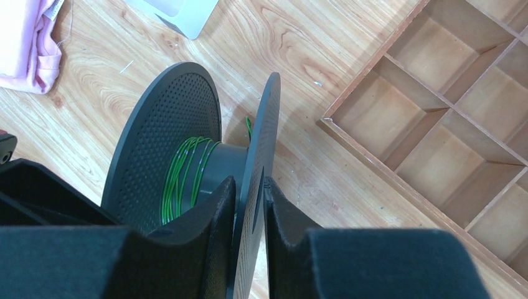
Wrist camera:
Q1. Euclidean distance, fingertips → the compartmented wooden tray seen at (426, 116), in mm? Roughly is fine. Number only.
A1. 236

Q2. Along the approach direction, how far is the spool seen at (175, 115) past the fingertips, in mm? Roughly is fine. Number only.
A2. 55

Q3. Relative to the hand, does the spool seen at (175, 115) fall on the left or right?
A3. left

